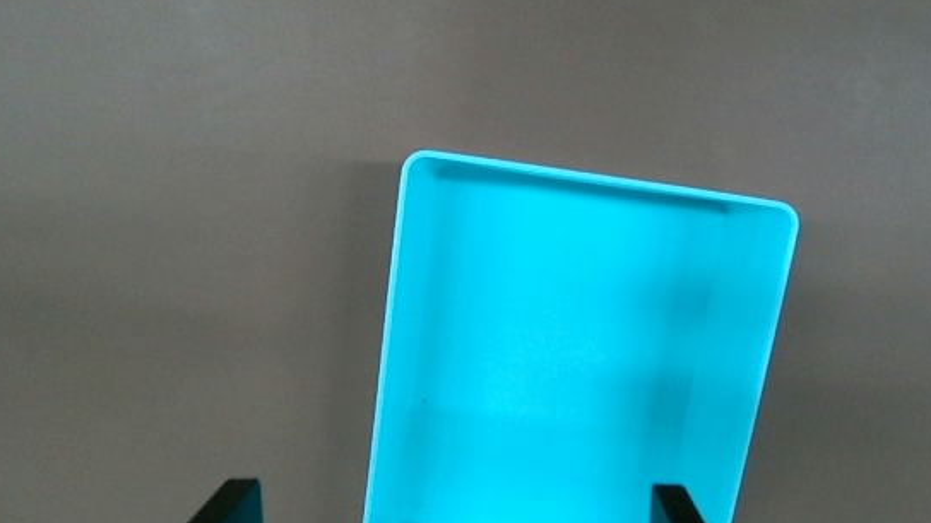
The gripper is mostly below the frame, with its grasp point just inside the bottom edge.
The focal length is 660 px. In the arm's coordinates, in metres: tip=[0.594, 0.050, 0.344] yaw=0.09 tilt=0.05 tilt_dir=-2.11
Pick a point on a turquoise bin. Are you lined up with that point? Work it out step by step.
Turquoise bin: pixel (579, 332)
Going straight down, the gripper lands at: (498, 269)
Offset right in the image ≈ 0.059 m
Offset up in the image ≈ -0.048 m
Image right, in the arm's axes = (cos(yaw), sin(yaw)) = (cos(0.09), sin(0.09)) = (0.996, 0.090)
Image up, in the arm's axes = (-sin(yaw), cos(yaw)) = (-0.090, 0.996)
Move = offset right * image right + offset up * image up = 0.059 * (0.996, 0.090) + (-0.048) * (-0.090, 0.996) = (0.063, -0.042) m
Goal = tip + move = (0.594, 0.050) + (0.063, -0.042) = (0.657, 0.008) m
Length of the move = sqrt(0.063^2 + (-0.042)^2) = 0.076 m
Lined up (within 0.02 m)? 0.076 >= 0.02, so no
